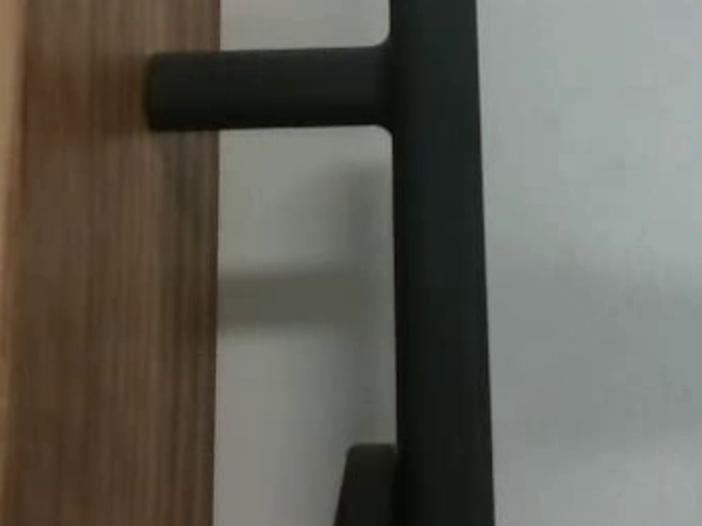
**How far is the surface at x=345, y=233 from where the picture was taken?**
approximately 281 millimeters

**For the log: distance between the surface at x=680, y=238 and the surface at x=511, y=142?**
approximately 43 millimeters

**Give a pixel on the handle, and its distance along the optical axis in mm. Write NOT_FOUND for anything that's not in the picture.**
x=428, y=275, 176 millimeters

